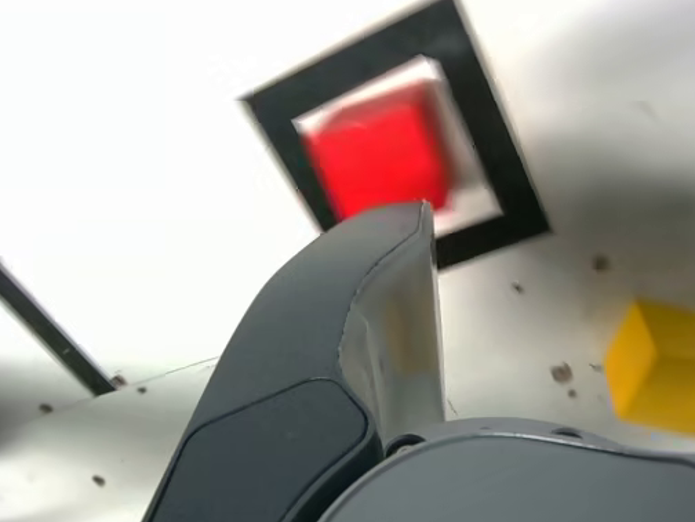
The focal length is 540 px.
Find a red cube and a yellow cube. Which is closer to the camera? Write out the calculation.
Red cube: pixel (377, 155), depth ≈ 18.1 cm
Yellow cube: pixel (676, 369), depth ≈ 21.0 cm
Compare the depths: 18.1 < 21.0
Answer: red cube
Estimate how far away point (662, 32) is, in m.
0.190
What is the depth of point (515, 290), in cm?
25.0
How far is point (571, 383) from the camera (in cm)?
27.3
